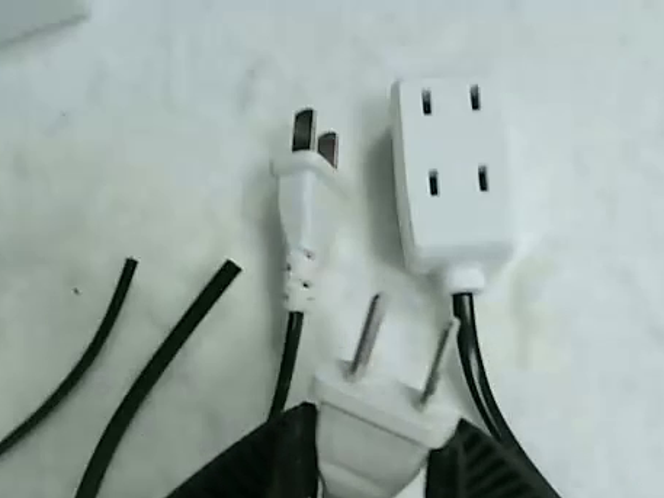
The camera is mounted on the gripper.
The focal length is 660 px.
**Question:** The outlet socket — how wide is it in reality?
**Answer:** 2.7 cm

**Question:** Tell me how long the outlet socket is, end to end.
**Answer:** 4.7 cm

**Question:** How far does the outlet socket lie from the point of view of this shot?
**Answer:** 15.9 cm

